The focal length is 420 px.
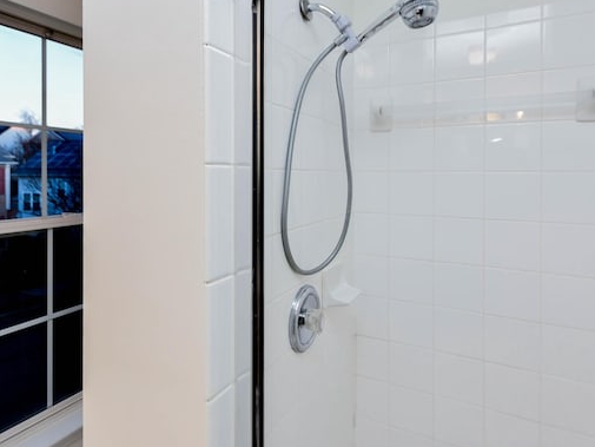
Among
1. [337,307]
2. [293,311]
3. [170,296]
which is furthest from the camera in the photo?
[337,307]

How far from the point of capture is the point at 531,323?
1268 mm

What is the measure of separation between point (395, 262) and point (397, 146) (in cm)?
39

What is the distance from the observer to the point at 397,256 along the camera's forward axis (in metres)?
1.43

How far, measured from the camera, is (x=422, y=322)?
4.63 ft

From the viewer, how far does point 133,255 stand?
2.37 ft

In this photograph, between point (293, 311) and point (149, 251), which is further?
point (293, 311)

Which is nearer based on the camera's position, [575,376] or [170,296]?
[170,296]

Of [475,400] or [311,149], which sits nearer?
[311,149]

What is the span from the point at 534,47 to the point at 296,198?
32.0 inches

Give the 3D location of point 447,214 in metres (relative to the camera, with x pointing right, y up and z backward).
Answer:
(0.48, 0.03, -1.35)

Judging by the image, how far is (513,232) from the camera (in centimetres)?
127

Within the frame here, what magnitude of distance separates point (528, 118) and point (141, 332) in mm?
1166

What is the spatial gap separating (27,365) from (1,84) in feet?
3.36

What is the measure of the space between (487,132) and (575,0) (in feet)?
1.31

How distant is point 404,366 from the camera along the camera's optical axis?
1.45 m

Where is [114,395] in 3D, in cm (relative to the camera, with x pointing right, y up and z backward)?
(-34, -32, -76)

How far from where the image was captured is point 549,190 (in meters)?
1.22

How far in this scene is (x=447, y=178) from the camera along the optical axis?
4.39ft

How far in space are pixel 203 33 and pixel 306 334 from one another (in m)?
0.78

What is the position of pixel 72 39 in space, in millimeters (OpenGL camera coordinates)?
(-888, 724, -1604)

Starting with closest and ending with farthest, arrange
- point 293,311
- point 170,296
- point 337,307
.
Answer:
1. point 170,296
2. point 293,311
3. point 337,307

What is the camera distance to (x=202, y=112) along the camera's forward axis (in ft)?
2.13
